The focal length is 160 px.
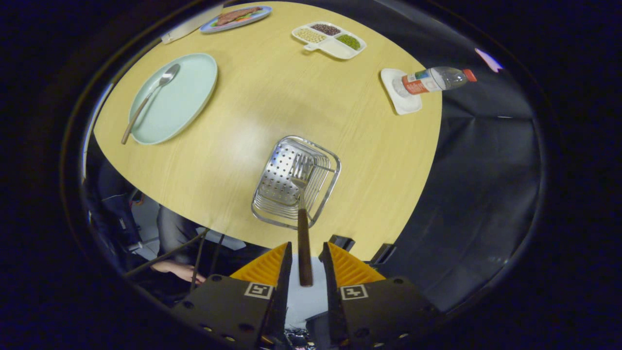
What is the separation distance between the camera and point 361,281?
7.2 cm

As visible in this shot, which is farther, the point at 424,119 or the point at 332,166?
the point at 424,119

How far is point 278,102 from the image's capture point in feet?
0.770

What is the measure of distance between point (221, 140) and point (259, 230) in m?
0.194

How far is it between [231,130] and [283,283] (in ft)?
0.813

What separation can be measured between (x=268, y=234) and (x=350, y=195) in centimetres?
18.2

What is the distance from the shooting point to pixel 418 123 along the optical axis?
335 millimetres

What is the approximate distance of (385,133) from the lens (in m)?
0.308

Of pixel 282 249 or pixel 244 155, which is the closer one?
pixel 282 249

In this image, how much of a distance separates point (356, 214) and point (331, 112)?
24.4cm

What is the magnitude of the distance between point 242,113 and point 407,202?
0.449m

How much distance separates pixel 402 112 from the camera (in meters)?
0.300

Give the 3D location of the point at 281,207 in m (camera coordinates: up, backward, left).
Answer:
(-0.059, -0.268, 0.061)

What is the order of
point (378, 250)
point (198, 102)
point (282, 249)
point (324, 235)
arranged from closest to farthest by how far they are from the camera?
1. point (282, 249)
2. point (198, 102)
3. point (324, 235)
4. point (378, 250)

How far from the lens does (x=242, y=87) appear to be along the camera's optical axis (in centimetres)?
20.6

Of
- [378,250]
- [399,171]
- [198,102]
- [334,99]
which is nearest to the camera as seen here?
[198,102]

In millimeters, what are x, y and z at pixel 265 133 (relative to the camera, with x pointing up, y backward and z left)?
(83, -239, 83)

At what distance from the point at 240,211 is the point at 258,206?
37mm

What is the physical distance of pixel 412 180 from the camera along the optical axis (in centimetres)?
36.1

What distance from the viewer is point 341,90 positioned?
263mm

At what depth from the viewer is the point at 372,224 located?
13.55 inches

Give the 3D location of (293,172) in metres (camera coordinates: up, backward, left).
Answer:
(0.010, -0.262, 0.037)

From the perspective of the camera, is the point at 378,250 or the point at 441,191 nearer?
the point at 378,250
